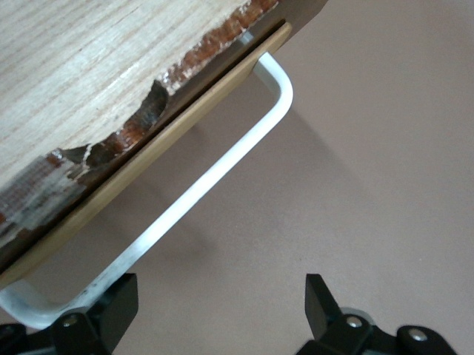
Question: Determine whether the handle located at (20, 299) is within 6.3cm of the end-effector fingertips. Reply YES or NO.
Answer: NO

